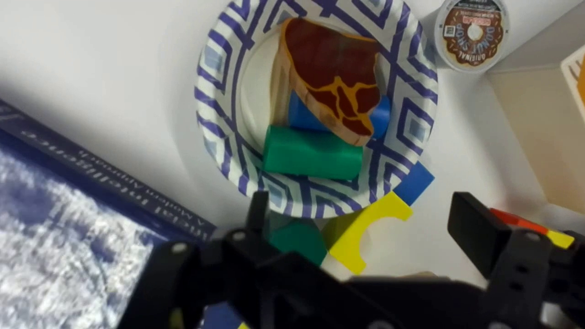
Q1. How far does the camera sit from the toy steak @ [329, 60]?
(A) 104 mm
(B) 208 mm
(C) 52 mm
(D) 416 mm
A1. (B)

Q2. How far does the camera sit from the yellow arch @ [363, 226]?
(A) 114 mm
(B) 483 mm
(C) 235 mm
(D) 994 mm
A2. (C)

Q3. How far does the camera sit from pixel [286, 266]?
(A) 57 mm
(B) 92 mm
(C) 35 mm
A3. (B)

